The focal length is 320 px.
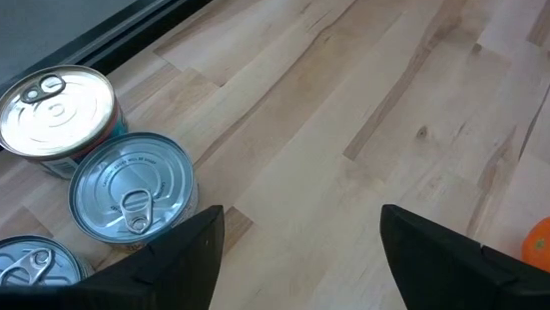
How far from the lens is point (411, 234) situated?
0.085 m

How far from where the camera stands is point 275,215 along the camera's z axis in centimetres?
25.4

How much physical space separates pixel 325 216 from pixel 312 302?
0.065 meters

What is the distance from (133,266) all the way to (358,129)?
26.2 centimetres

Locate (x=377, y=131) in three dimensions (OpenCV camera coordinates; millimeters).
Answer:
(95, -22, 299)

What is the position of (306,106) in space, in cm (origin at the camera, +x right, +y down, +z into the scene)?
(3.0, -4.6, 30.9)

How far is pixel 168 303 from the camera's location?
0.209 feet

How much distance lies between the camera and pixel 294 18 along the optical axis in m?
0.371

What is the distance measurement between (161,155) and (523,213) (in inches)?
11.67

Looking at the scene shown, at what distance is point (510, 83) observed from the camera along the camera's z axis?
0.338 m

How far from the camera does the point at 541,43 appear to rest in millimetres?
371

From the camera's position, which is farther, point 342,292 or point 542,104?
point 542,104

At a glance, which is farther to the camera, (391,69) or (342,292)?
(391,69)

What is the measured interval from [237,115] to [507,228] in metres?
0.247

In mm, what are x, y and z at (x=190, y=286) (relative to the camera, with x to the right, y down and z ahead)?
(-20, 31, 75)

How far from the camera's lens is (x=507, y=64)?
35.2 centimetres

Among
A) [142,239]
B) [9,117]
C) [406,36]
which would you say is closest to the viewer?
[142,239]

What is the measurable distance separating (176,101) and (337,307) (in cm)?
22.3

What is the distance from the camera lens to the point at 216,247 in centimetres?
9.3

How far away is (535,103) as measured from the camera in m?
0.326

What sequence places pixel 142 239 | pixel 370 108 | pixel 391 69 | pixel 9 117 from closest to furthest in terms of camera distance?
1. pixel 142 239
2. pixel 9 117
3. pixel 370 108
4. pixel 391 69

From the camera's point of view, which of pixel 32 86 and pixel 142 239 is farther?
pixel 32 86

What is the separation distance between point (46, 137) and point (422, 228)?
0.824 feet
